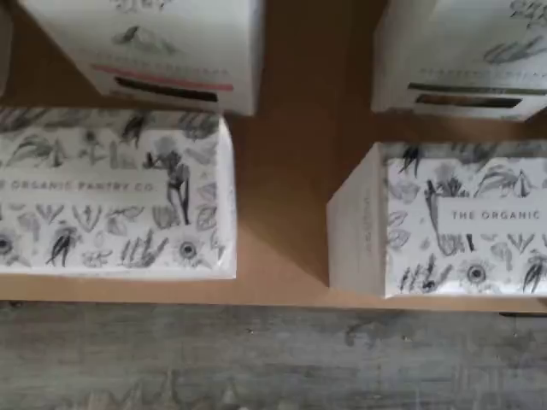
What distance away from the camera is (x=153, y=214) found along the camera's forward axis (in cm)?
20.1

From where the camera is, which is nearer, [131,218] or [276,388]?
[131,218]

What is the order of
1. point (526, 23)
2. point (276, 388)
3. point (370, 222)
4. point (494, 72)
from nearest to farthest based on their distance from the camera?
point (370, 222), point (526, 23), point (494, 72), point (276, 388)

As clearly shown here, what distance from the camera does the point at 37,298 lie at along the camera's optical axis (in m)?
0.38

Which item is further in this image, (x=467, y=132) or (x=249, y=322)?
(x=249, y=322)

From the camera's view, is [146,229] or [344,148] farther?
[344,148]

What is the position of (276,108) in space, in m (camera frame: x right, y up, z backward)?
(-0.003, 0.082, -0.401)

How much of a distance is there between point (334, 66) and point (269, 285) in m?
0.18

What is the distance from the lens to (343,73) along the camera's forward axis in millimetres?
408

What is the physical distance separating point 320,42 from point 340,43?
1.6 cm

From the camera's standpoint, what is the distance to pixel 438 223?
0.20 meters

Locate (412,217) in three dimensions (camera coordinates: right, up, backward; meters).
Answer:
(0.052, -0.001, -0.204)

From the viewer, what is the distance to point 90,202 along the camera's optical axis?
7.92 inches

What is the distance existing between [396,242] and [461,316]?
0.29 m

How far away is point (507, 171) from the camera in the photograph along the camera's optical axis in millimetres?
208

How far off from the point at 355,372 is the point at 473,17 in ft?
0.98

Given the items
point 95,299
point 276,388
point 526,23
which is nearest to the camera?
point 526,23

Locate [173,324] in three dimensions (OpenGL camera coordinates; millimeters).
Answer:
(-92, -94, -443)

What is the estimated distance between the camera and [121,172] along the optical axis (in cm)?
20.2

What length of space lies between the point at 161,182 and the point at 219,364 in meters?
0.28

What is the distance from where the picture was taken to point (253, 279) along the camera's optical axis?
383 mm

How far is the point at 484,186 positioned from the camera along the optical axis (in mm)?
207

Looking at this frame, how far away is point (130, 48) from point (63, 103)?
12.3 centimetres
